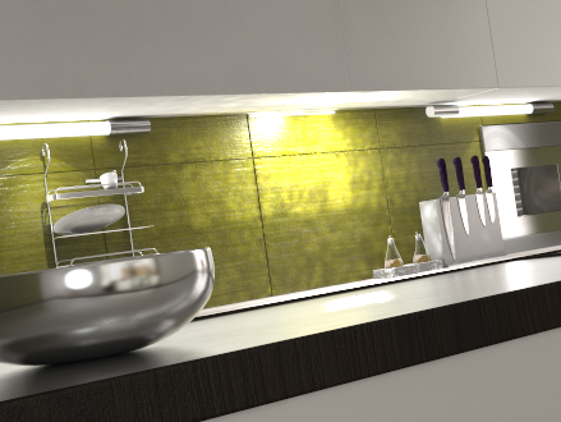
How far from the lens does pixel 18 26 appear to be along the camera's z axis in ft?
8.51

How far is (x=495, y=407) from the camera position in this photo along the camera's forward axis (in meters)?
1.25

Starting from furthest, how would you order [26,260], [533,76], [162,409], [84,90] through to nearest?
[533,76]
[26,260]
[84,90]
[162,409]

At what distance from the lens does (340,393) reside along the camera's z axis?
3.67 ft

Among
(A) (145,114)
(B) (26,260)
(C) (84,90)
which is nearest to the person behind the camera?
(C) (84,90)

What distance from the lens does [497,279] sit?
1.67m

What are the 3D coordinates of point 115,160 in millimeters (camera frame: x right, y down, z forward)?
(-439, -136, 3091)

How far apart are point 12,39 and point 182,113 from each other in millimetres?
681

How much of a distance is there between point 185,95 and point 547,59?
1.47 metres

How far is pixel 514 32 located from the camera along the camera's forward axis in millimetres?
3666

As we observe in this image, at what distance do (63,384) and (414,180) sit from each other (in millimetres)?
2828

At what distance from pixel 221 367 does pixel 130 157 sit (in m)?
2.14

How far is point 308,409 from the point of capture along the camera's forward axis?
3.59ft

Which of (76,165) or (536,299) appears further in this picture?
(76,165)

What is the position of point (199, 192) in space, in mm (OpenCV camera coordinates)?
(-226, -53, 3246)

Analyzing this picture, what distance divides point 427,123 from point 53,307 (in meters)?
2.80

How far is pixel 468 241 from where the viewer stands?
369cm

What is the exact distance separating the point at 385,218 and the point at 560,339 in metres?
2.34

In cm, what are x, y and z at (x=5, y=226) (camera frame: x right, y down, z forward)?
(-68, 4, 288)

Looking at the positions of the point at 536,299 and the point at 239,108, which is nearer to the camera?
the point at 536,299

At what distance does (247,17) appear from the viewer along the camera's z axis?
2993 mm

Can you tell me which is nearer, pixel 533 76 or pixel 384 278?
pixel 384 278

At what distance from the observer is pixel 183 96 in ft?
9.37
